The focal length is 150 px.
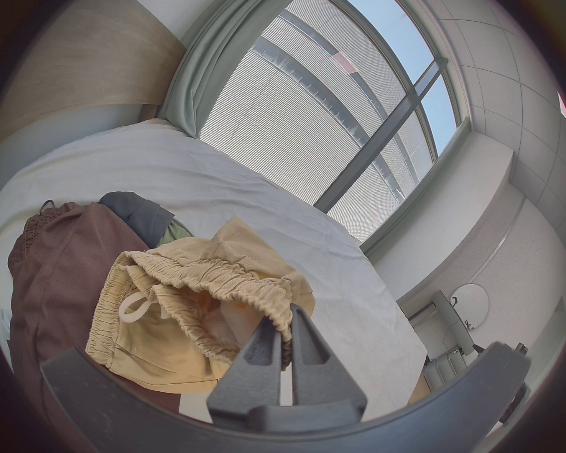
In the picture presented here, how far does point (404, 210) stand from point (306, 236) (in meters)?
1.733

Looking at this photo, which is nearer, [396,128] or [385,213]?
[396,128]

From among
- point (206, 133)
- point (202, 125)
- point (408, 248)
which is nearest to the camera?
point (202, 125)

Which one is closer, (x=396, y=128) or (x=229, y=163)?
(x=229, y=163)

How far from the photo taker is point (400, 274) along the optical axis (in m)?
1.590

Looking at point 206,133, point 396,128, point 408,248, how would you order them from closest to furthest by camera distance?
point 206,133 < point 396,128 < point 408,248

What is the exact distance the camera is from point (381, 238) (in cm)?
185.6

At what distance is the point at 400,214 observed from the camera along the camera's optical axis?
1685 mm

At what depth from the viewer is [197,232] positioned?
33.6 cm

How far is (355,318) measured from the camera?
0.466 meters

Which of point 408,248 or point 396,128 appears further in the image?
point 408,248

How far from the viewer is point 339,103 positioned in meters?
1.016

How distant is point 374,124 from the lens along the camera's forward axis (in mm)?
1191

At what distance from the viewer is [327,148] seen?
1258 millimetres

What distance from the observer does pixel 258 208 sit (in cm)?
64.6

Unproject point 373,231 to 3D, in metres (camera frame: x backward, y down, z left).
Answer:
(-1.937, 0.075, -1.250)

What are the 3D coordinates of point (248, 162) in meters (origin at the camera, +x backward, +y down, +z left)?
(-1.145, -0.508, 0.278)

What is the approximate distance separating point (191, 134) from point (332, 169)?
4.039 feet

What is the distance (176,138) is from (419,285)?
269.5cm

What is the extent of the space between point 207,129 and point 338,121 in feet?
3.454

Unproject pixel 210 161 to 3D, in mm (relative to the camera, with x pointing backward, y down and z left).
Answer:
(-694, -329, 368)

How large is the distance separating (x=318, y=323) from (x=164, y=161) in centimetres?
71.0

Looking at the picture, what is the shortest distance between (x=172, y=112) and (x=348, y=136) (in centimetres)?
139.4
